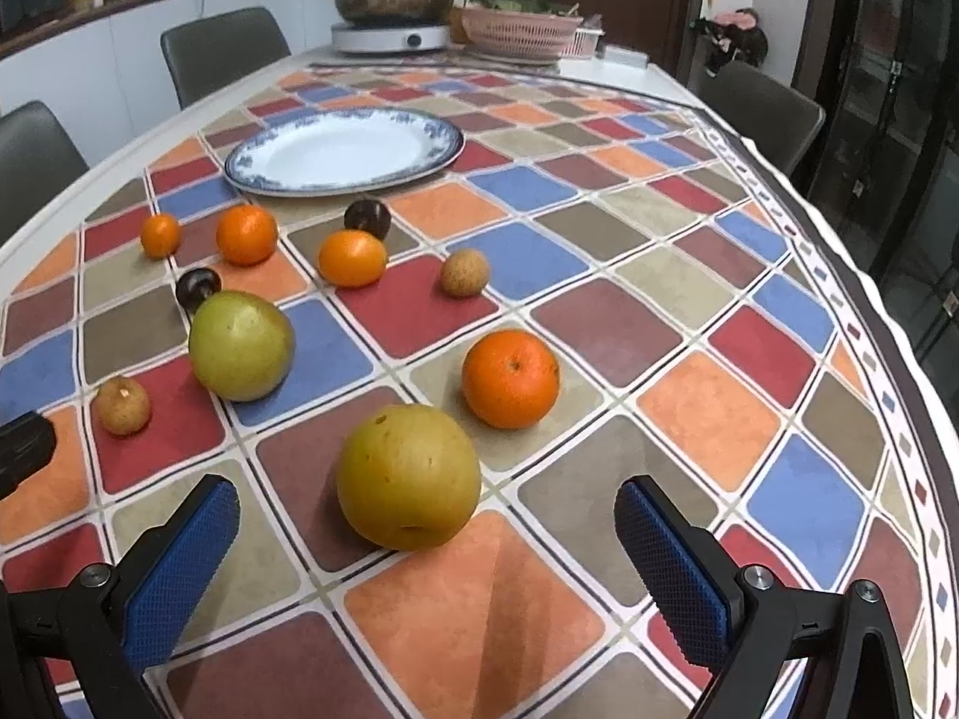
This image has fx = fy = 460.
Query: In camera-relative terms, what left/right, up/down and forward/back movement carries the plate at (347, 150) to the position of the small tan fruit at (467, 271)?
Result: Right 3.7 in, down 5.6 in and back 6.3 in.
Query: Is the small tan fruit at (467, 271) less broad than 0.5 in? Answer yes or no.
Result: No.
